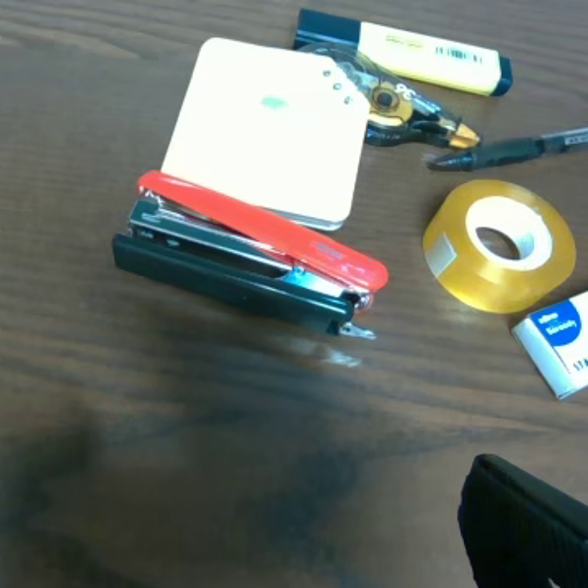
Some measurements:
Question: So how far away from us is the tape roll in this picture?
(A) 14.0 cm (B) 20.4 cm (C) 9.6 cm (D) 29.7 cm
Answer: B

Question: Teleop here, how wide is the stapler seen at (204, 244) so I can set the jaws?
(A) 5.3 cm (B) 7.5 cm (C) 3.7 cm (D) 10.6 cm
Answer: C

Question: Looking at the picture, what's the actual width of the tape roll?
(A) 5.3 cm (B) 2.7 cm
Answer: A

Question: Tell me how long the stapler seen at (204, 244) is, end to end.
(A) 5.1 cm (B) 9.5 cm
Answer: B

